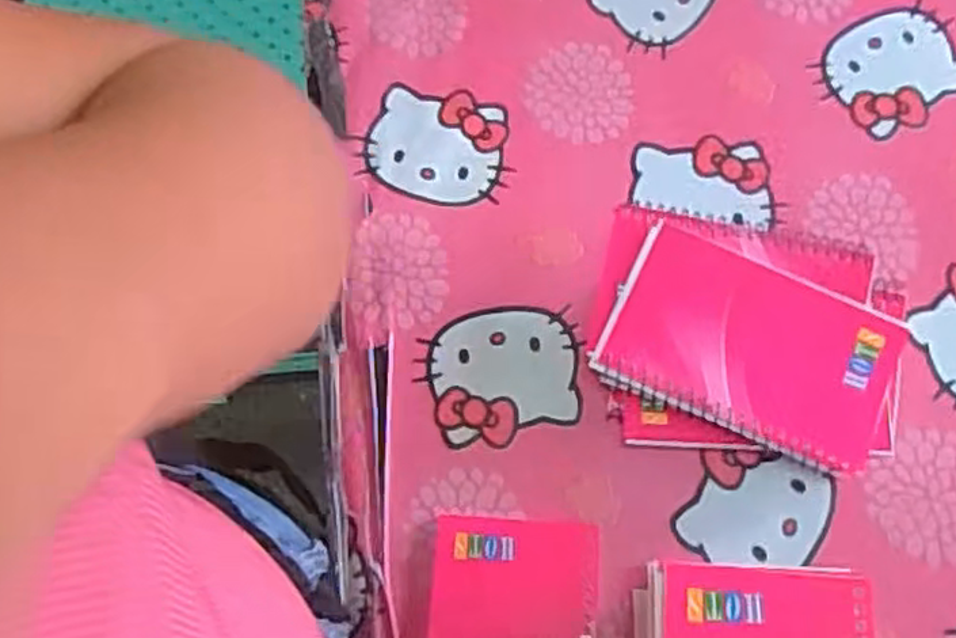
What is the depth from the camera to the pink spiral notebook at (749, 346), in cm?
43.6
